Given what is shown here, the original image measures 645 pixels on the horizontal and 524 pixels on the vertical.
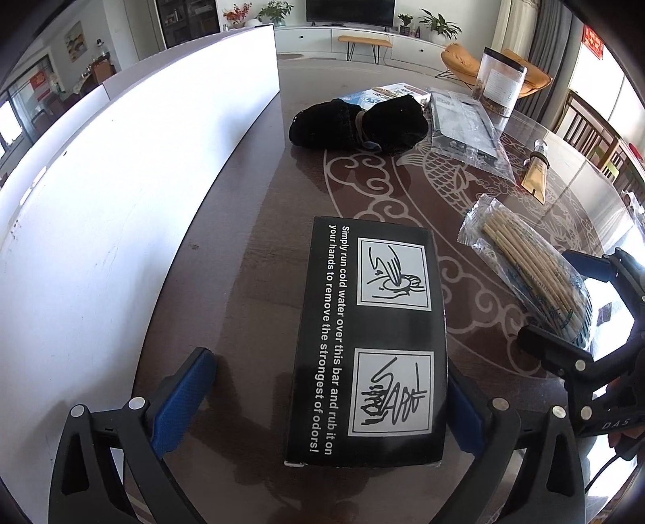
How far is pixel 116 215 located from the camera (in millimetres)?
85

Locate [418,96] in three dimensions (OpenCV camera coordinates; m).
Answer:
(0.118, -0.213, 0.210)

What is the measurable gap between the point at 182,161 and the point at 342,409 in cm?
15.7

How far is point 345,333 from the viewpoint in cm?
8.9

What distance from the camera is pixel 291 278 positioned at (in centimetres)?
13.5

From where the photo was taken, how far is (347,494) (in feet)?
0.280

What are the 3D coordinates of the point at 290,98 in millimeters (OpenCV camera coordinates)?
(-30, -221, 242)

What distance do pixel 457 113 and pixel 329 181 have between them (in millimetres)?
216

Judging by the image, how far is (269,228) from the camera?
0.151 meters

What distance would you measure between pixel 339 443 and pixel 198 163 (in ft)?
0.582

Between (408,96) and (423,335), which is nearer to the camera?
(423,335)

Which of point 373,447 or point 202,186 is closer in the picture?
point 373,447

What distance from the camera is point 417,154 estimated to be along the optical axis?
187mm

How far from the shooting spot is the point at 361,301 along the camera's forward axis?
94 mm

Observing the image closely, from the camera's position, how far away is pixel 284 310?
128 mm

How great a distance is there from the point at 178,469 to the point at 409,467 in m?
0.117

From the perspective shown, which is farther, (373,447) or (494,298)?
(494,298)

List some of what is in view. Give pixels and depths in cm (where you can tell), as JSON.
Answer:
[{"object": "black box", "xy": [371, 339], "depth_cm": 8.8}, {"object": "dark table", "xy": [250, 282], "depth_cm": 13.5}, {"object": "swab bag", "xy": [524, 262]}, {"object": "white upright panel", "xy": [141, 181], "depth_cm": 9.6}]
